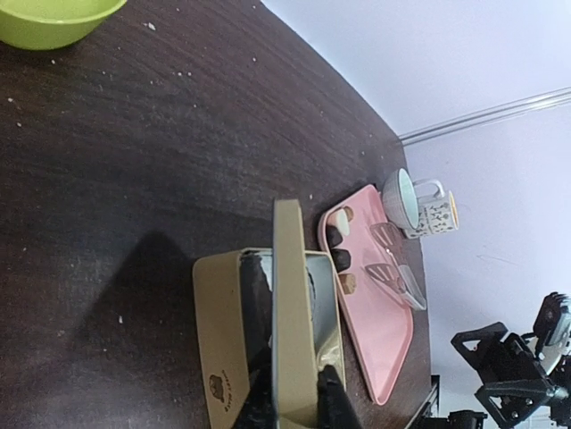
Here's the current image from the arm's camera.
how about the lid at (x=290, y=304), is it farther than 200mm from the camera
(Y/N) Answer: N
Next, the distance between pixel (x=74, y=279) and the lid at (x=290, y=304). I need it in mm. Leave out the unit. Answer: 132
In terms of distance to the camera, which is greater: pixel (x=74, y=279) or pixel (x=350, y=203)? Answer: pixel (x=350, y=203)
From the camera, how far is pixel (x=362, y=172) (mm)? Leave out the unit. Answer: 506
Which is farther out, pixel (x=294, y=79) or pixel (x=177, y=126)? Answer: pixel (x=294, y=79)
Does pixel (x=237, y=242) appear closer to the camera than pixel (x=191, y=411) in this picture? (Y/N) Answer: N
